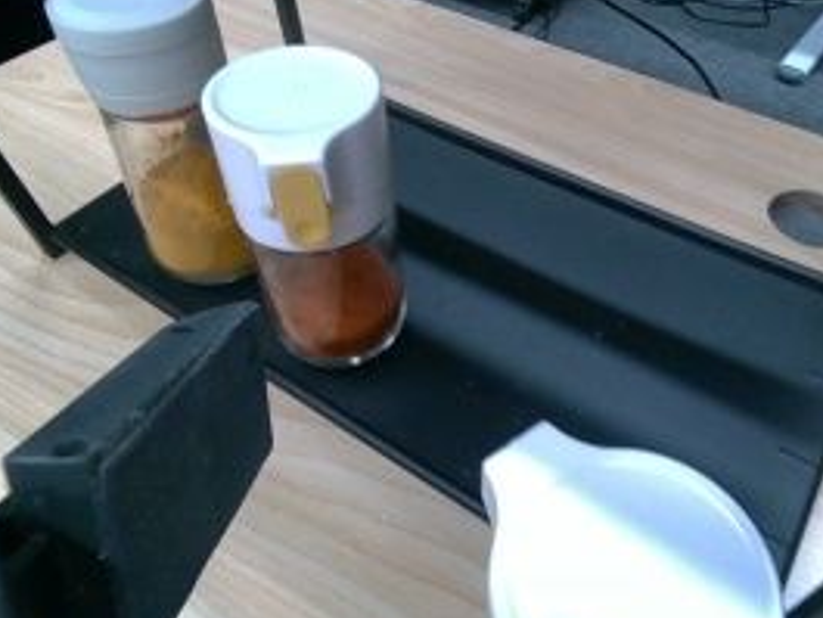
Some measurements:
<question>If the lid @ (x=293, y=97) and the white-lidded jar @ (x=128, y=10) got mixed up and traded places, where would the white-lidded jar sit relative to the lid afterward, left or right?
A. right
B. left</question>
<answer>A. right</answer>
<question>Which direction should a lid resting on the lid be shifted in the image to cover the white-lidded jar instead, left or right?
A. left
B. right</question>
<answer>A. left</answer>
